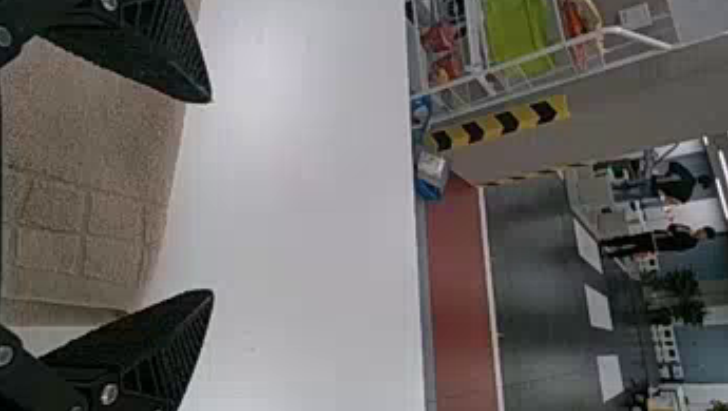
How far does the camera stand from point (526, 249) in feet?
13.765

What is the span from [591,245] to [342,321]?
25.186ft

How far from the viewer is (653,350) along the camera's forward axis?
29.483 ft

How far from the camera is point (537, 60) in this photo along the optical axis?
168.2cm

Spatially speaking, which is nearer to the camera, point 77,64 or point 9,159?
point 9,159

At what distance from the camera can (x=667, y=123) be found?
7.737 feet

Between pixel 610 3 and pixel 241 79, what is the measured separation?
2397 mm

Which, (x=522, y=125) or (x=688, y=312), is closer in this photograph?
(x=522, y=125)

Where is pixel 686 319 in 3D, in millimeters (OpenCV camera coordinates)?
(6276, 2218, 8606)

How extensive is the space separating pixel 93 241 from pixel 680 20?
195.4cm

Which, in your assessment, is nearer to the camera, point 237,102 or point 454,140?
point 237,102

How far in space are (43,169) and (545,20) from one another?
72.80 inches

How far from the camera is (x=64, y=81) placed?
0.881 ft

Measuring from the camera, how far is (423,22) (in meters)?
2.416

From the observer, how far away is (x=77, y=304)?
26.3cm

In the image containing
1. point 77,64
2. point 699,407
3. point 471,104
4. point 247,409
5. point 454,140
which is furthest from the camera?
point 699,407

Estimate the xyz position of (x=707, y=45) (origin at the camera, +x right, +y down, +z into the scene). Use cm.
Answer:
(149.1, -69.5, 188.4)

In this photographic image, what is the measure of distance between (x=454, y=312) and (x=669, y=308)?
8.258 metres

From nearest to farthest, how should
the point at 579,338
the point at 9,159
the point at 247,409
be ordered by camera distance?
the point at 9,159, the point at 247,409, the point at 579,338

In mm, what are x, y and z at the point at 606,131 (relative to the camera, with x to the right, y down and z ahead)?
(1339, -407, 2447)

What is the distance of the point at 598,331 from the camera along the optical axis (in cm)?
622.8

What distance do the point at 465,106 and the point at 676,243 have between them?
706.3 cm

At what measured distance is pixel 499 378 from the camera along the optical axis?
3.074 m
